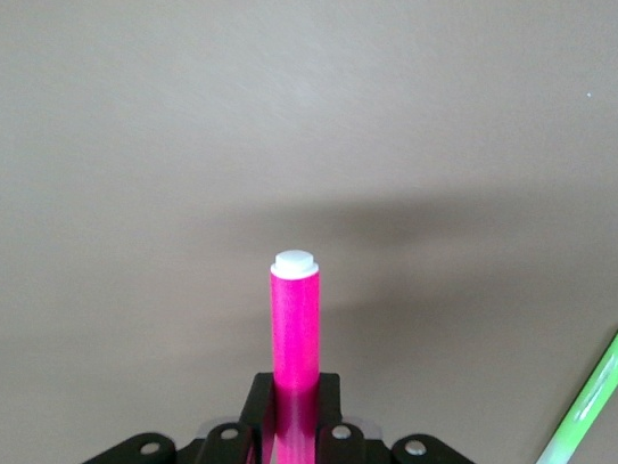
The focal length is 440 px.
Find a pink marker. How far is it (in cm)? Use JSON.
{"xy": [295, 332], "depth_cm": 13.3}
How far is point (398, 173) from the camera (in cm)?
27.7
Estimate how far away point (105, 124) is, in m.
0.277
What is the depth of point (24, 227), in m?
0.294
